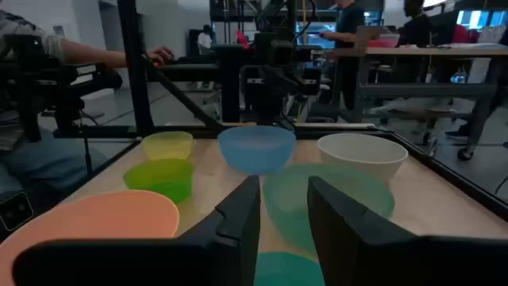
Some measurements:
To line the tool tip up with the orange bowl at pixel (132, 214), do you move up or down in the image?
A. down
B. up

A

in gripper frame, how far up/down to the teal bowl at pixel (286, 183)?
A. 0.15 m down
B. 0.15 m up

A

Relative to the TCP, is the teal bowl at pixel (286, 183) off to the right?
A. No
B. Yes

B

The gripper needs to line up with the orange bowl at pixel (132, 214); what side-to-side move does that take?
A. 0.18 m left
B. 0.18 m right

A

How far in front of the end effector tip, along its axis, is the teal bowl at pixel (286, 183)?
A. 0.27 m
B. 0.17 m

A

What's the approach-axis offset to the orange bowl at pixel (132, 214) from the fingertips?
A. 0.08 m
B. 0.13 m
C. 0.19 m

C

